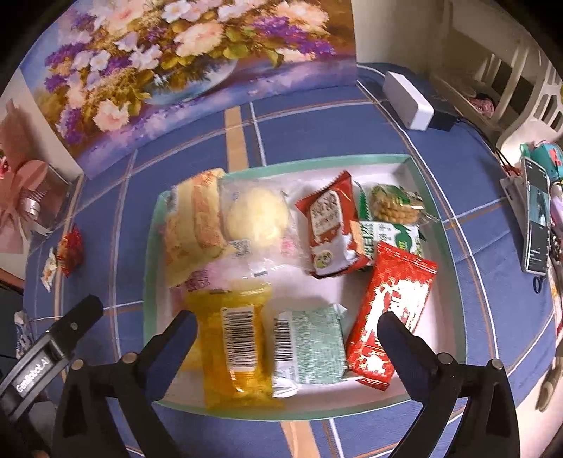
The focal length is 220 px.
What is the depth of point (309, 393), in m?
0.159
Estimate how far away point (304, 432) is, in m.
0.147
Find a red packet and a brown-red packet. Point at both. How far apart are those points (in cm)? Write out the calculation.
Red packet: pixel (401, 280), depth ≈ 15.5 cm
Brown-red packet: pixel (335, 233), depth ≈ 16.4 cm
Gap across the image ≈ 6.7 cm
Depth gap = 16.4 - 15.5 = 0.9 cm
Total distance = √(gap across the image² + depth gap²) = √(6.7² + 0.9²) = 6.8 cm
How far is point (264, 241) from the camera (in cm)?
17.5
